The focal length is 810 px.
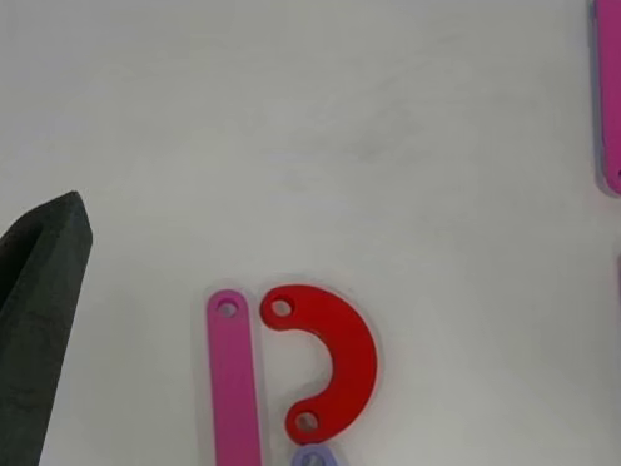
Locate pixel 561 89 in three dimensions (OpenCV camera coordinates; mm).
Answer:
(133, -75, 422)

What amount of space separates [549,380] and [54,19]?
296 mm

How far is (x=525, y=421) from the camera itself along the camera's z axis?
1.137 ft

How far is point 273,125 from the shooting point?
397 millimetres

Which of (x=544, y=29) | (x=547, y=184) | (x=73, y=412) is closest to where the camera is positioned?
(x=73, y=412)

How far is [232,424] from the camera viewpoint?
1.080 feet

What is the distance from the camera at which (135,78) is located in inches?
15.75

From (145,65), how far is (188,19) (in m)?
0.035

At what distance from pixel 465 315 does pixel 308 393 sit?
0.080 metres

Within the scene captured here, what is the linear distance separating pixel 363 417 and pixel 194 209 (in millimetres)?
121

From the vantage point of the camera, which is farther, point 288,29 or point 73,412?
point 288,29

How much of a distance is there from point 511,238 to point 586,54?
124 mm

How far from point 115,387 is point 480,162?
0.202m

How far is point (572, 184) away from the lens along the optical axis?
39.9 cm

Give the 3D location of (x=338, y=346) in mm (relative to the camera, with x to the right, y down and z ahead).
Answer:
(13, 49, 347)

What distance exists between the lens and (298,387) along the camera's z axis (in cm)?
34.4

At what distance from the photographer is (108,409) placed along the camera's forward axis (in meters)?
0.334

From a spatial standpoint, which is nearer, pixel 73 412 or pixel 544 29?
pixel 73 412

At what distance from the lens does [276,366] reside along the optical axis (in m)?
0.347

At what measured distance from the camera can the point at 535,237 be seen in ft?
1.261

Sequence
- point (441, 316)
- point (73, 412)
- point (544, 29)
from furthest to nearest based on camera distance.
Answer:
point (544, 29)
point (441, 316)
point (73, 412)

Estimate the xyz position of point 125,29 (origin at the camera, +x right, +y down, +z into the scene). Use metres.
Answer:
(-0.092, -0.102, 0.412)
